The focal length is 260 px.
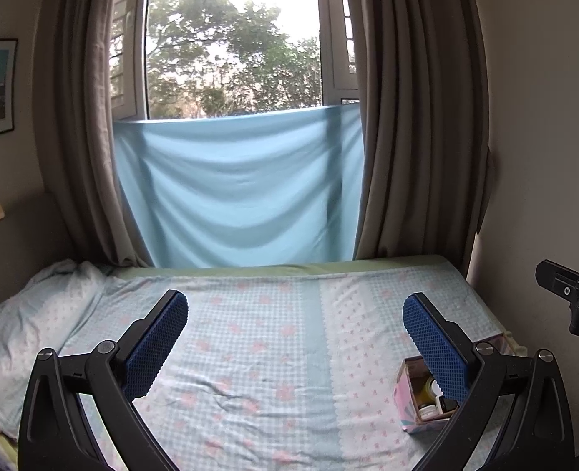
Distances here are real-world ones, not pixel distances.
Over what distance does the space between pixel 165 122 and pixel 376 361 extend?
129.7 centimetres

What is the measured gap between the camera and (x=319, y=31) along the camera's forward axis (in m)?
0.817

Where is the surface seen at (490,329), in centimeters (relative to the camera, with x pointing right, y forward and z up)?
(64.4, 59.3, -31.2)

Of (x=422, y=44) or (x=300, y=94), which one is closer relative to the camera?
(x=422, y=44)

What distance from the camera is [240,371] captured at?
0.658 meters

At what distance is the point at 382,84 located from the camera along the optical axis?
71.5 centimetres

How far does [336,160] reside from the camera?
1077mm

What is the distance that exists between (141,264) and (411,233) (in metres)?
1.318

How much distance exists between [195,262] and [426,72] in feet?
4.508

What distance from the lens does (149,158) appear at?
1098 mm

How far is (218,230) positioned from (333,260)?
59.8cm

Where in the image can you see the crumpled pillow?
(26, 324)

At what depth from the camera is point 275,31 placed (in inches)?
34.78

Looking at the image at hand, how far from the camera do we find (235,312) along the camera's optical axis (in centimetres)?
90.3

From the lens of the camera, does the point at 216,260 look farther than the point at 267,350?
Yes

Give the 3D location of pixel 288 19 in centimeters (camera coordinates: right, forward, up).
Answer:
(-1.4, 84.8, 96.5)

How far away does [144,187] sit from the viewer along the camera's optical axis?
1.166 meters

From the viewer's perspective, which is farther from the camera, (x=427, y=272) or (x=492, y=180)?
(x=427, y=272)
